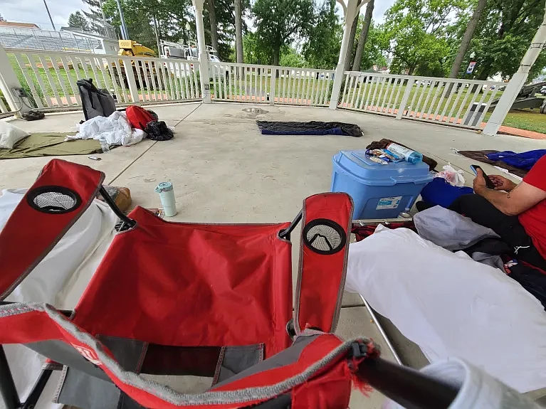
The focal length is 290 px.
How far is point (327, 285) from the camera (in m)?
1.07
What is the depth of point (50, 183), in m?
1.08
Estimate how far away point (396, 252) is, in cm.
136.9
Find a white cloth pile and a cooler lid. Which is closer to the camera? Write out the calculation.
White cloth pile: pixel (109, 130), depth ≈ 328.5 cm
Cooler lid: pixel (381, 171), depth ≈ 182.2 cm
Depths: 182.2 < 328.5
Closer to the camera: cooler lid
